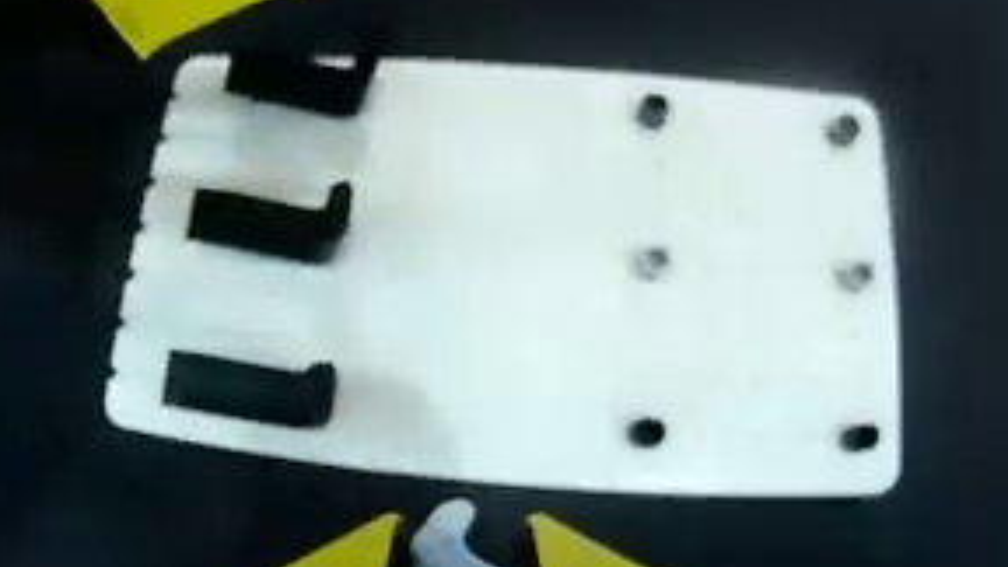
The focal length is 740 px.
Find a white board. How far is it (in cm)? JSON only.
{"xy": [488, 320], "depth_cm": 26.0}
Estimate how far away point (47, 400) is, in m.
0.257
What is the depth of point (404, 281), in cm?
26.5
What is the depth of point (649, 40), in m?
0.296
